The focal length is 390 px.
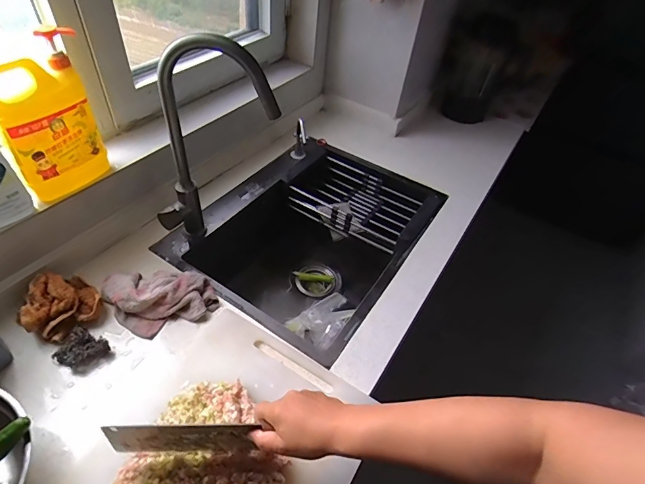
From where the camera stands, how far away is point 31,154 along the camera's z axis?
0.633 metres

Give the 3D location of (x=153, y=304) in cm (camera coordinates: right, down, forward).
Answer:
(-31.3, 11.5, 70.6)

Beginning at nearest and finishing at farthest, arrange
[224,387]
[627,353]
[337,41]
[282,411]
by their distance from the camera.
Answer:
[282,411] → [224,387] → [337,41] → [627,353]

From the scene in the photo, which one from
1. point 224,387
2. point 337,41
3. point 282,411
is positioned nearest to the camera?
point 282,411

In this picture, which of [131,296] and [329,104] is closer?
[131,296]

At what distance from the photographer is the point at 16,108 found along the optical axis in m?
0.589

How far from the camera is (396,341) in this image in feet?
2.418

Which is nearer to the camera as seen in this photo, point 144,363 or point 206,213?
point 144,363

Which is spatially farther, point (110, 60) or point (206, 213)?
point (206, 213)

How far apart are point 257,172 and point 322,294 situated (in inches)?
15.70

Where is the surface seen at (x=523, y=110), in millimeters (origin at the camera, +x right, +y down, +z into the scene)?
(718, -472, 1427)

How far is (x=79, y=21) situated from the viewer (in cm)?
70.2

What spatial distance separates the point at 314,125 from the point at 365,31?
424 mm

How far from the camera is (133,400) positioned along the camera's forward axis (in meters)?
0.605

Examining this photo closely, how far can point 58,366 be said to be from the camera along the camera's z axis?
0.636 metres

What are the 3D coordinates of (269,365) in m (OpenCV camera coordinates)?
(-0.093, 0.214, 0.668)

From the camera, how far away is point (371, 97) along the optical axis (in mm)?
1320

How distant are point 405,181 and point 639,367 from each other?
1.479 meters

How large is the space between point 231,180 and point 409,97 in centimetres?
68.6

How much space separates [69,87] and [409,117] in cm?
104.2

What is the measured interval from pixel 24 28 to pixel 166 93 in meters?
0.296

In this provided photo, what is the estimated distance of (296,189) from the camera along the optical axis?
1104 mm

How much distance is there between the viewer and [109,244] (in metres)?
0.886
